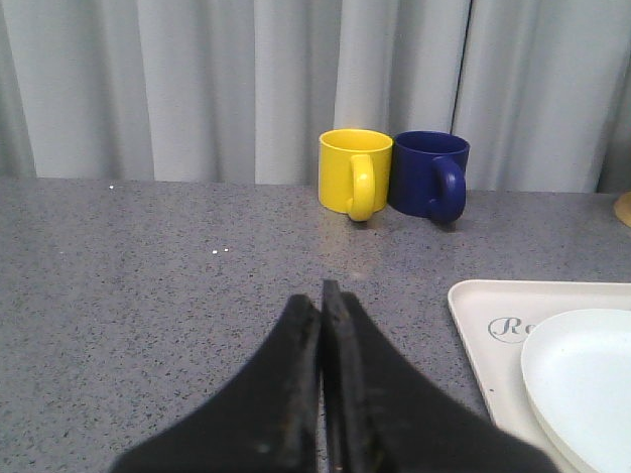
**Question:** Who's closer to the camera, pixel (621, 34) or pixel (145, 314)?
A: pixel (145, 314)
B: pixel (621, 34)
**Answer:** A

